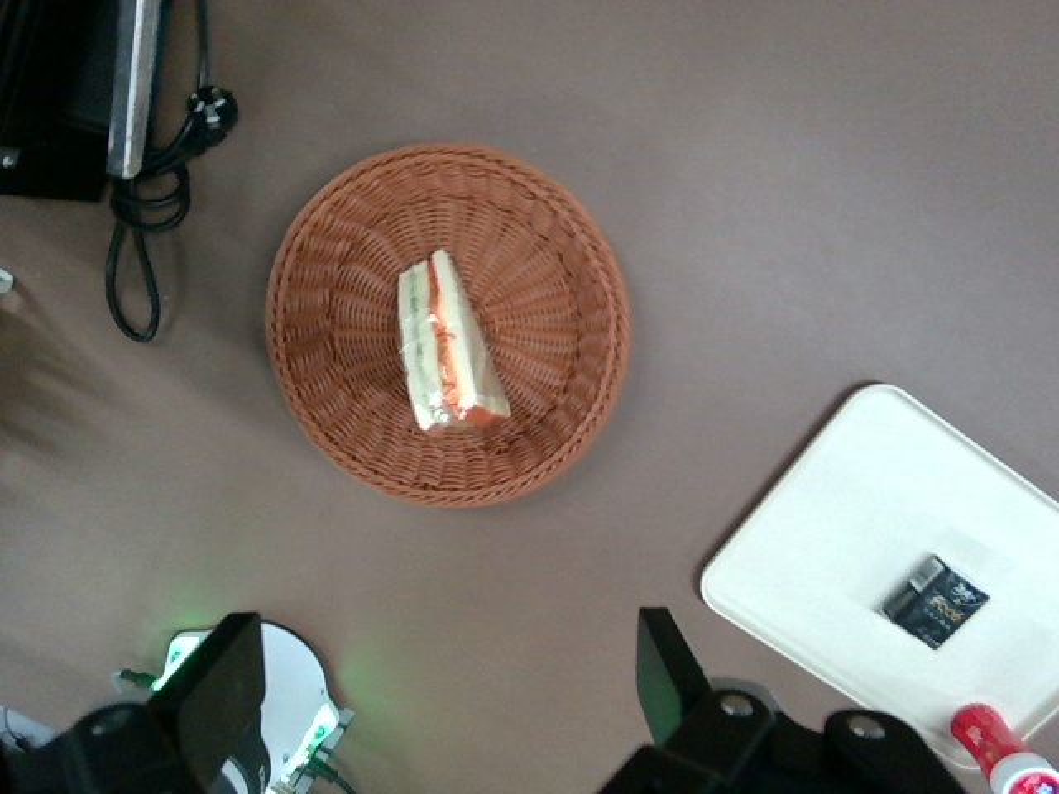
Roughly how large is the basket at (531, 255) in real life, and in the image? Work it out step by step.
Physical span: about 29.3 cm
Edge pixels: (267, 325), (629, 325)
Span in pixels = 629 - 267 = 362 px
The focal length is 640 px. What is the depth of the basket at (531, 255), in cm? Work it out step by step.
Distance from the camera = focal length * physical span / span in pixels = 640 * 29.3 / 362 = 51.8 cm
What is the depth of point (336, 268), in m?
0.55
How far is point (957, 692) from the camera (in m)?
0.64
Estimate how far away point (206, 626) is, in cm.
66.4
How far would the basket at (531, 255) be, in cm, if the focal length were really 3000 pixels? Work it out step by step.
Distance from the camera = focal length * physical span / span in pixels = 3000 * 29.3 / 362 = 242.8 cm
